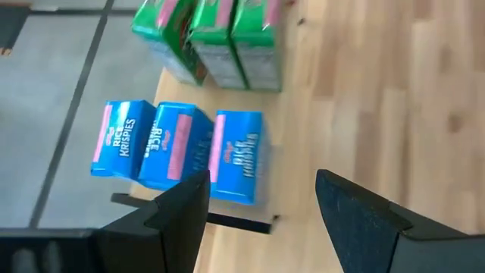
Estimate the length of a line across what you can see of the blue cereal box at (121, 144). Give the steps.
True span ≈ 6.8 cm
Edge pixels: (114, 176), (132, 101)
Span in the image = sqrt((132 - 114)^2 + (176 - 101)^2) = 77 px
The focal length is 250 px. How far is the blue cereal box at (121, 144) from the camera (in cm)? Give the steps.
Distance from the camera = focal length * true span / span in the image = 250 * 6.8 / 77 = 22.1 cm
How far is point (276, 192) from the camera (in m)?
0.44
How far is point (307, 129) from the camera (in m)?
0.46
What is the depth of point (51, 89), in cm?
177.6
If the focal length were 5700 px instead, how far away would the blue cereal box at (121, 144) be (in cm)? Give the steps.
Distance from the camera = focal length * true span / span in the image = 5700 * 6.8 / 77 = 503.4 cm
